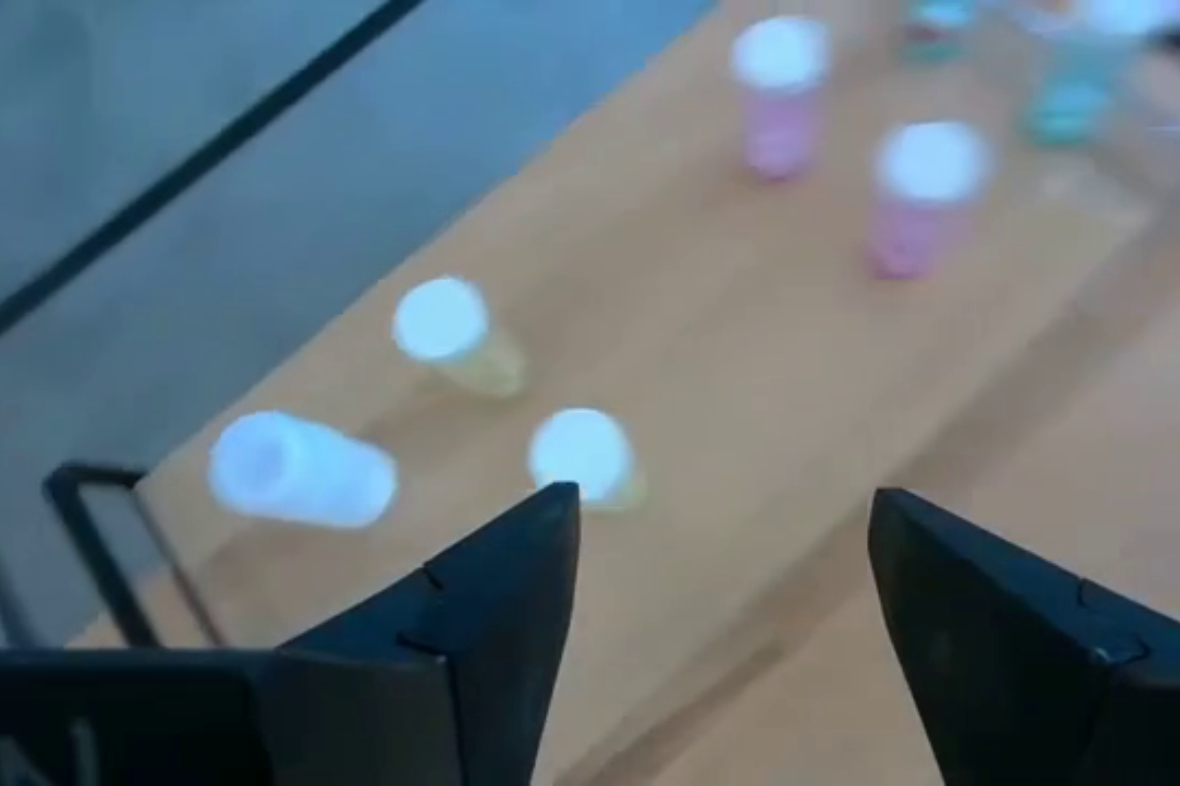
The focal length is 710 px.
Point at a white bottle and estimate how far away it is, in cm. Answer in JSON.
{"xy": [300, 472], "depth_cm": 21.6}
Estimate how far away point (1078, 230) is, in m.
0.26
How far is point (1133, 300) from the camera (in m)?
0.40
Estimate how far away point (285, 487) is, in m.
0.21
